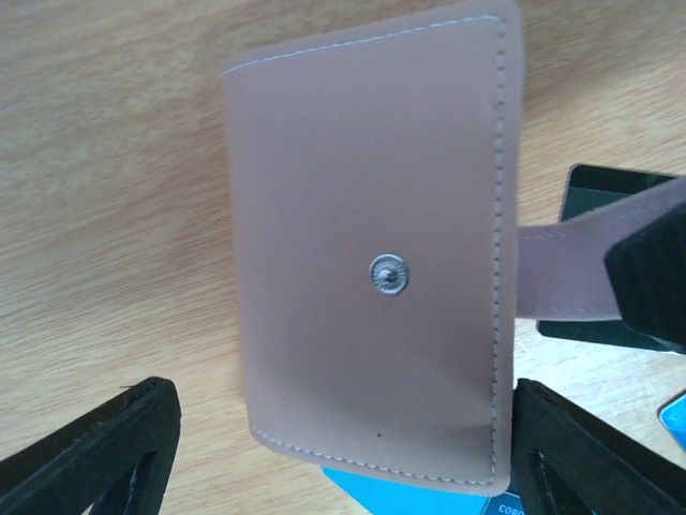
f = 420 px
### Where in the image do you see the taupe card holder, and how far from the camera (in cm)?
(364, 215), 9.0 cm

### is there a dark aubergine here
nope

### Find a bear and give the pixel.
not in this picture

